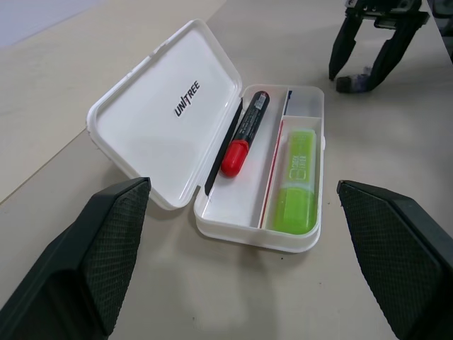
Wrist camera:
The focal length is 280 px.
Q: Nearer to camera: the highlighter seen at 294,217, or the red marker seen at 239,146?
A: The highlighter is in front.
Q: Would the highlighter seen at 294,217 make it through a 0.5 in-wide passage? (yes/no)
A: No
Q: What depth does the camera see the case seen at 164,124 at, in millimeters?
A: The case seen at 164,124 sits about 209 mm away.
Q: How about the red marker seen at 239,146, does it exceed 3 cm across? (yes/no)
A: No
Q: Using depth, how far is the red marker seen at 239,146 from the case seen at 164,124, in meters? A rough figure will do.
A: Around 0.07 m, point to point.
